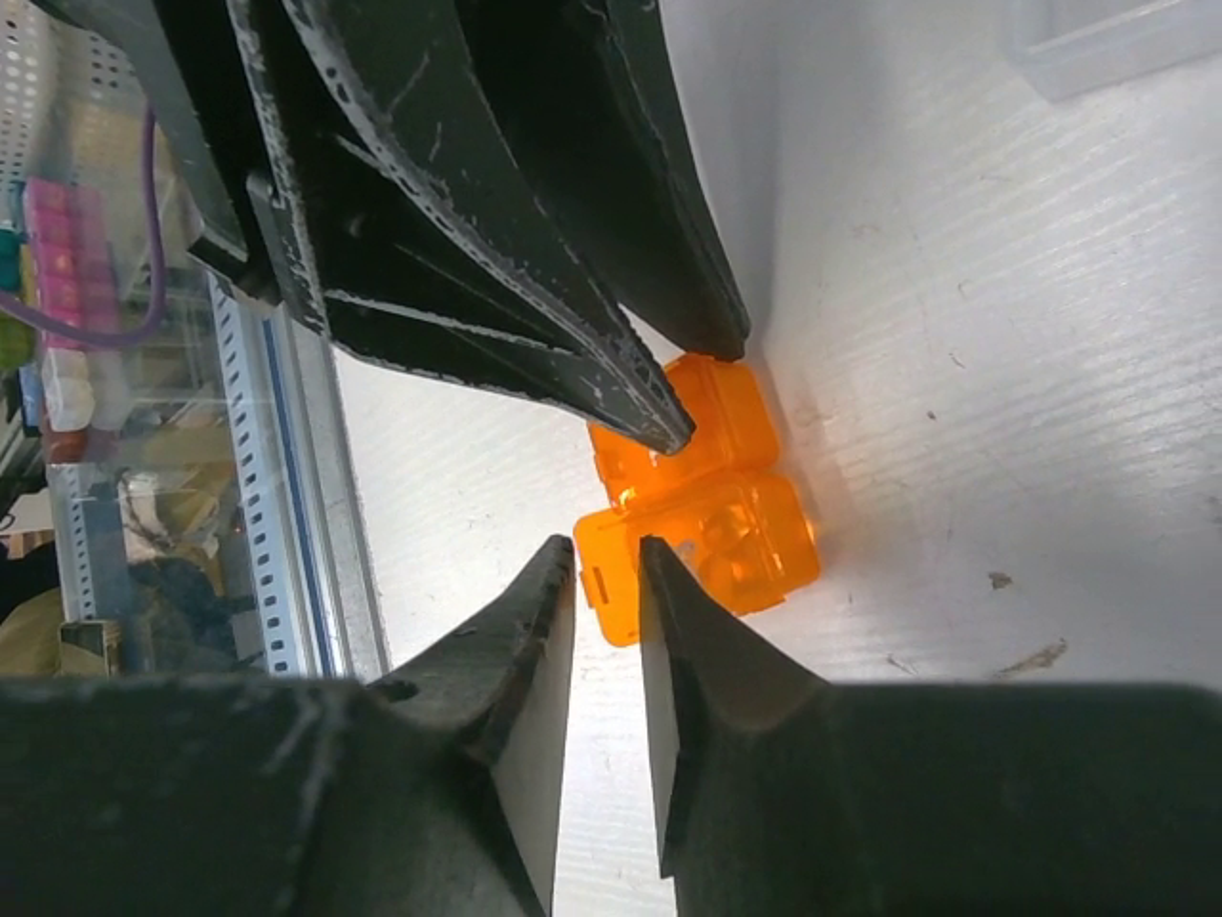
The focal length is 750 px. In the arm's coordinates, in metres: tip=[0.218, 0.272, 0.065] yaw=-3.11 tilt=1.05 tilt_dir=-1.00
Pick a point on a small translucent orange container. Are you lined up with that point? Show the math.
Small translucent orange container: at (718, 392)
Spot straight below the gripper: (686, 538)
Error right in the picture ~ 0.007 m
Error up in the picture ~ 0.033 m
Picture right, in the arm's axes = (cos(yaw), sin(yaw)) = (cos(-3.11), sin(-3.11)) = (-1.000, -0.032)
Picture up, in the arm's axes = (-sin(yaw), cos(yaw)) = (0.032, -1.000)
Move = error right * picture right + error up * picture up = 0.007 * (-1.000, -0.032) + 0.033 * (0.032, -1.000) = (-0.006, -0.033) m
Target = tip + move = (0.218, 0.272) + (-0.006, -0.033) = (0.212, 0.239) m
Length of the move = sqrt((-0.006)**2 + (-0.033)**2) = 0.034 m
Lined up (within 0.02 m)? 0.034 >= 0.02, so no
